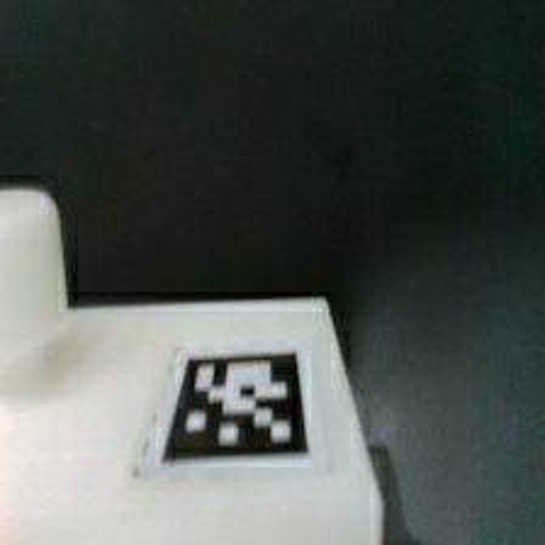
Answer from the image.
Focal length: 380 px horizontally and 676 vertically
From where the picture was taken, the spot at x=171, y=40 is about 9 cm away.
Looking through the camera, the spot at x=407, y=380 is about 10 cm away.
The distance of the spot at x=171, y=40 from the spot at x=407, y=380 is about 7 cm.
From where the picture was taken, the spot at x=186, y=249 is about 9 cm away.
